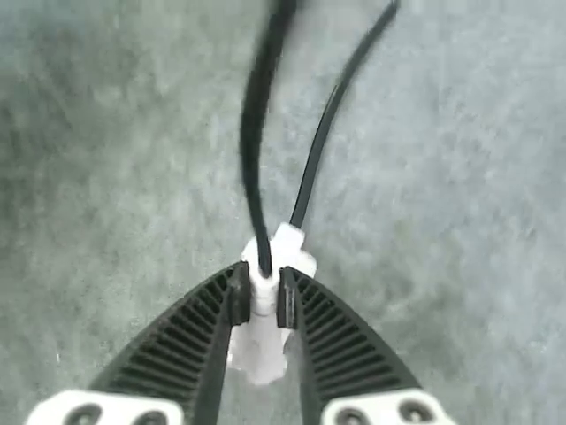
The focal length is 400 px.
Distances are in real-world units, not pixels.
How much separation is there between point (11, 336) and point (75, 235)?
0.043 meters

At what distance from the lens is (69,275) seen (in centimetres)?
15.6

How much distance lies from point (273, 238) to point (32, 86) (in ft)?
0.373

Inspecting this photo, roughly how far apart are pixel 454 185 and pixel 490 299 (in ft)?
0.192

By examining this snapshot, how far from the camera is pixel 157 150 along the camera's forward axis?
0.167m

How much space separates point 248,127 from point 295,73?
0.113ft

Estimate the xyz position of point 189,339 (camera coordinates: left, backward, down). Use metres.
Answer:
(0.024, -0.092, 0.029)

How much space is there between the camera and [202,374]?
0.085 metres

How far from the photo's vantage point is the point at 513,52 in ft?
0.700

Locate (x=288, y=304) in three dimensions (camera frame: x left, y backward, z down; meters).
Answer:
(0.001, -0.116, 0.027)

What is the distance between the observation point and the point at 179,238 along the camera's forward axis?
0.166 meters

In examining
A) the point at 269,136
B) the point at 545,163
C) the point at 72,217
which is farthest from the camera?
the point at 545,163

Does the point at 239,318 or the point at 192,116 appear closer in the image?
the point at 239,318

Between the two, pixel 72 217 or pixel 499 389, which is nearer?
pixel 72 217

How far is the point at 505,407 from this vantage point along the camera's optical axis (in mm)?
193

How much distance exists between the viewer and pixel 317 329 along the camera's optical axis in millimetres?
101

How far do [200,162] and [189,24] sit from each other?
0.201ft

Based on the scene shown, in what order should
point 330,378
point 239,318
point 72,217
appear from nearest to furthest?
point 330,378 → point 239,318 → point 72,217

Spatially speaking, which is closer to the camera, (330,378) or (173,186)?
(330,378)

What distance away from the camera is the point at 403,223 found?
18.9 centimetres

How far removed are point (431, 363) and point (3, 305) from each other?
18.1 centimetres

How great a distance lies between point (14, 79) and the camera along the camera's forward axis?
0.516 ft

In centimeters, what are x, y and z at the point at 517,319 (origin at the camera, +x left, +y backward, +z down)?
(-11.2, -19.8, 5.3)
